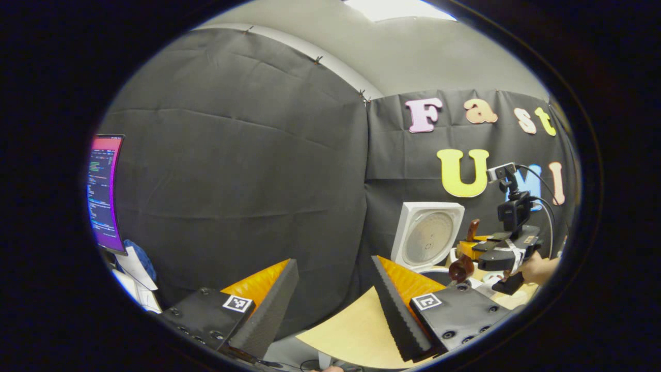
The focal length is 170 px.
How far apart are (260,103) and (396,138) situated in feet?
3.20

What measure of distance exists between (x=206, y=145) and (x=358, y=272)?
1.33m

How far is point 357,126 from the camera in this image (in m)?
1.21

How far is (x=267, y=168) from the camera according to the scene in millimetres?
657

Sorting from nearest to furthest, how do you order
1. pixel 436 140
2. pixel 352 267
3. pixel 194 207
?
pixel 194 207 → pixel 436 140 → pixel 352 267

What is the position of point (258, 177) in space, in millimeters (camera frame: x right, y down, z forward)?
(-297, -47, 630)

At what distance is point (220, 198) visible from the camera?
1.650 feet

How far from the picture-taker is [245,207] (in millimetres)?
583

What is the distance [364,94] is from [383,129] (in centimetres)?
56.4

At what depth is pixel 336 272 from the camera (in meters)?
1.00

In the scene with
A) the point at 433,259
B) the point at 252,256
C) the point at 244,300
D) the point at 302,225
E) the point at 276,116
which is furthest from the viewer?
the point at 302,225

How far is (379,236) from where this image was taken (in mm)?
1089

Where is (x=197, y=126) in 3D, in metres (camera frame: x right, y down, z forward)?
(-0.482, -0.253, 0.406)

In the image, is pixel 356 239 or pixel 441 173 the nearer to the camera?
pixel 441 173

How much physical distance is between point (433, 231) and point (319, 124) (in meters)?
0.84

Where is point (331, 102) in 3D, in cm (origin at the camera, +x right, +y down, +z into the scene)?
(-0.1, -65.3, 97.2)

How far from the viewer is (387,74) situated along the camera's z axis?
2.12 meters

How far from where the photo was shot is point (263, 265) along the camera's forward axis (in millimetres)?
621

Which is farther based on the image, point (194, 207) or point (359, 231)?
point (359, 231)

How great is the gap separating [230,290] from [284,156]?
0.71 metres

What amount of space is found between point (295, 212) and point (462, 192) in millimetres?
968

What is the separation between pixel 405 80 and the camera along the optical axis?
6.945ft
